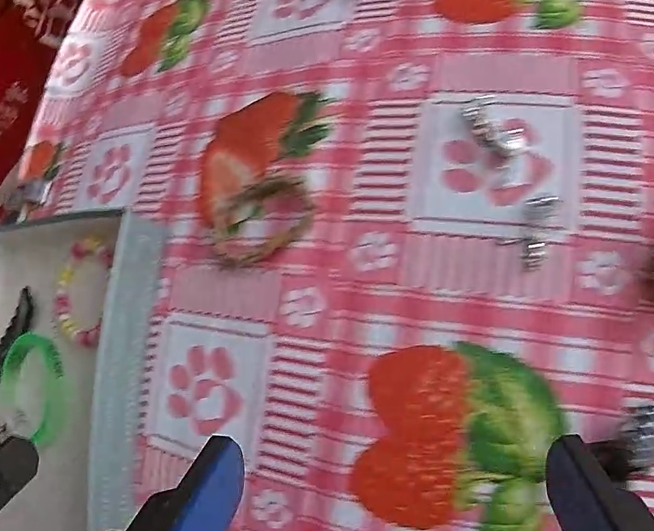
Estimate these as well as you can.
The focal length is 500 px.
1. Find the depth of the spot at pixel 457,336.
[1] 7.7 inches [2] 12.8 inches
[1]
2. camera to the spot at pixel 258,201 distance pls
[1] 22.2 inches [2] 32.8 inches [3] 15.0 inches [4] 10.1 inches
[4]
3. Farther one, the small dark clip at pixel 637,432 or the spot at pixel 282,130?
[1] the spot at pixel 282,130 [2] the small dark clip at pixel 637,432
[1]
4. Does the spot at pixel 119,495 or the spot at pixel 23,510 sit farther from the camera?
[1] the spot at pixel 119,495 [2] the spot at pixel 23,510
[2]
5. Camera distance of the spot at pixel 246,271?
[1] 9.8 inches [2] 15.6 inches
[1]
6. I want to know how far the spot at pixel 538,36 is from the camera.
[1] 18.5 inches [2] 39.9 inches [3] 8.6 inches [4] 4.0 inches
[3]
